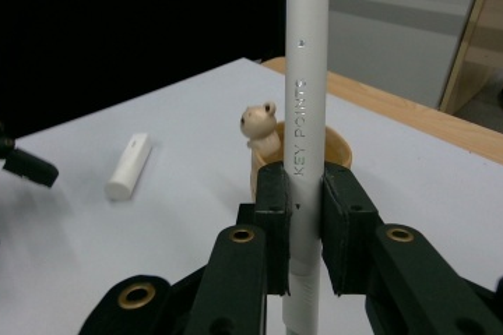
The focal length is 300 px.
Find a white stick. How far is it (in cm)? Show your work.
Position in the image: (306, 191)
Edges: (285, 166), (323, 167)
Size in pixels = √((323 - 285)² + (167 - 166)²) = 38 px
Actual size ≈ 1.2 cm
Depth = focal length × actual size / size in pixels = 300 × 1.2 / 38 = 9.5 cm
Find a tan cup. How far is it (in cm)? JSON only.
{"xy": [337, 150], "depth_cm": 23.1}
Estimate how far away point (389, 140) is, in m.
0.35
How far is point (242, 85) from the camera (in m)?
0.48
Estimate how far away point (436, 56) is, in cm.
127.6
